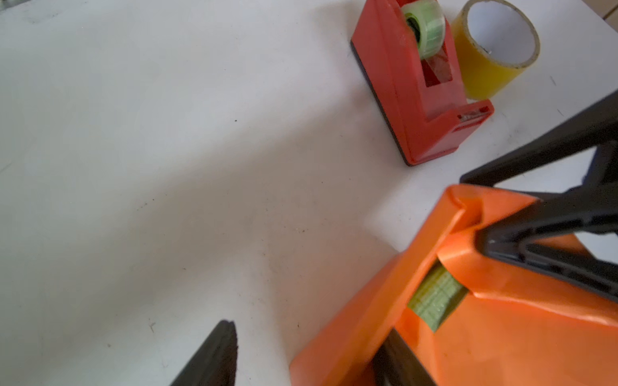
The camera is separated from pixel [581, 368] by 11.4 cm.
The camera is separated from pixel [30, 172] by 21.3 cm.
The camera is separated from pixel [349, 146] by 26.6 cm.
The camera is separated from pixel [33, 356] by 18.1 cm.
